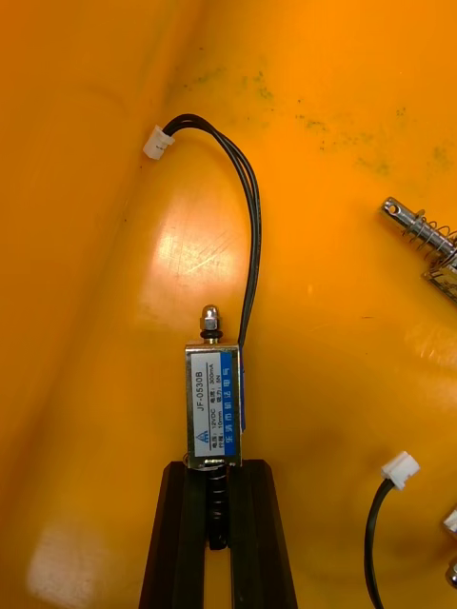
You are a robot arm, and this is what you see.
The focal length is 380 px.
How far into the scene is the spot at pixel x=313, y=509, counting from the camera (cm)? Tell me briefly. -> 10.6 centimeters, roughly.
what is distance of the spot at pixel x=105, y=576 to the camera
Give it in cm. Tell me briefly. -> Somewhere near 10.3 centimeters.
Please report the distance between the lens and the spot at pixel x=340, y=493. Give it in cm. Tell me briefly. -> Maybe 10.7 centimeters.
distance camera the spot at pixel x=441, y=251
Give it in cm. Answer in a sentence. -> The depth is 10.3 centimeters.
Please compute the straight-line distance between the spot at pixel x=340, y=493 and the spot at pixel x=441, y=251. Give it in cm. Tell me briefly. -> Best guess: 7.4 centimeters.
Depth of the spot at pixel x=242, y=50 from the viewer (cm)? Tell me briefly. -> 11.4 centimeters from the camera.
